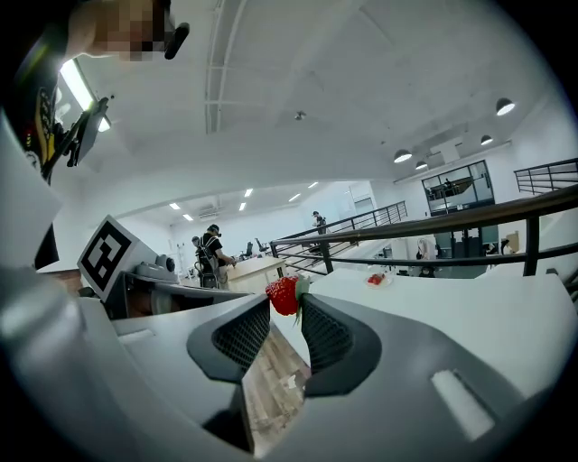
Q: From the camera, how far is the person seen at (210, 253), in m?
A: Approx. 1.897 m
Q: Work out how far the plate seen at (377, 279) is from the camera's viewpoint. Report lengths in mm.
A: Approx. 599 mm
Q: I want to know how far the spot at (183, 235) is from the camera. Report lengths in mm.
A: Approx. 6007 mm
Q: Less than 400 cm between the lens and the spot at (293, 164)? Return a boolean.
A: True
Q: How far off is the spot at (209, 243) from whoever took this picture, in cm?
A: Approx. 198.2 cm
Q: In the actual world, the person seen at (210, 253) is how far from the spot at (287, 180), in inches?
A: Approx. 84.2 in
